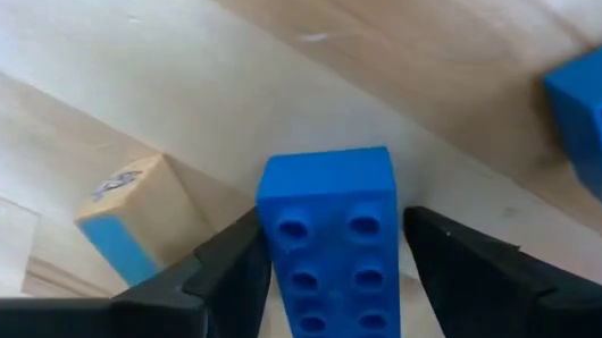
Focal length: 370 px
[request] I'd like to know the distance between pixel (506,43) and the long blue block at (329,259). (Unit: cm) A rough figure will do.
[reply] 6 cm
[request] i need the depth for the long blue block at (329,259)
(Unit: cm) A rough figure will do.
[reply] 9 cm
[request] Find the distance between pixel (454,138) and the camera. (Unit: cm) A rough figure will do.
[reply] 9 cm
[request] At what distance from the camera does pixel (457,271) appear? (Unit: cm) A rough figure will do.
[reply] 8 cm
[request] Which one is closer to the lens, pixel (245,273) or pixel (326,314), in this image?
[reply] pixel (245,273)
